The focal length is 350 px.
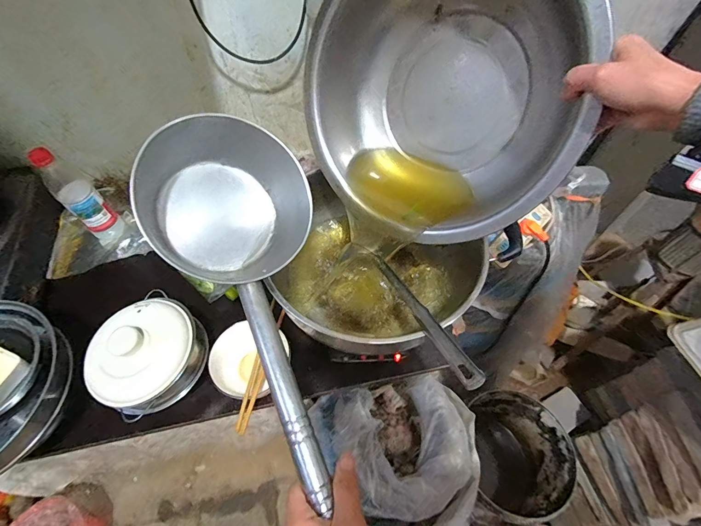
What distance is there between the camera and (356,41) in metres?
0.48

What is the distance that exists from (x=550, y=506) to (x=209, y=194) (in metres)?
1.08

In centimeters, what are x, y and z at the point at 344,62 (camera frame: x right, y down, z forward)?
(-0.8, -28.2, 49.9)

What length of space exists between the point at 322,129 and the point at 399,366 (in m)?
0.42

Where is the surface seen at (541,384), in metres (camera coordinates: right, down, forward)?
(0.709, 0.452, 1.316)

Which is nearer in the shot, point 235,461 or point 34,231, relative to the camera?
point 34,231

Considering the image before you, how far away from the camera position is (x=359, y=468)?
1.921 ft

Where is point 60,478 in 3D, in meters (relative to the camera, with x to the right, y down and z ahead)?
(-0.902, 0.669, 1.101)

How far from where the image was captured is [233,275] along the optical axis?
0.42 m

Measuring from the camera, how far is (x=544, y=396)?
1.31 metres

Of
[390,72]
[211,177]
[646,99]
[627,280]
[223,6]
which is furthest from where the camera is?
[627,280]

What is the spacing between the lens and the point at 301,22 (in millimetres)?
655

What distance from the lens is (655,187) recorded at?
0.31 metres

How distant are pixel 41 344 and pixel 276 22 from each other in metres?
0.70

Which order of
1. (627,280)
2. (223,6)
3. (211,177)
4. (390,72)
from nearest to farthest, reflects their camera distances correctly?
1. (211,177)
2. (390,72)
3. (223,6)
4. (627,280)

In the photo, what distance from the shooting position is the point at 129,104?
754mm

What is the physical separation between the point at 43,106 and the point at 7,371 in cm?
53.2

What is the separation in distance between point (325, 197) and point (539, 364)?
1187mm

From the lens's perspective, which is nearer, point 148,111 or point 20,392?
point 20,392

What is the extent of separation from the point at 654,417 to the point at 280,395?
106.3 cm

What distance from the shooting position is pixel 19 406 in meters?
0.56

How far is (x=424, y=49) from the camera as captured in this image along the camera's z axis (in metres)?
0.51

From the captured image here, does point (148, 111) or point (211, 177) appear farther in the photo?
point (148, 111)
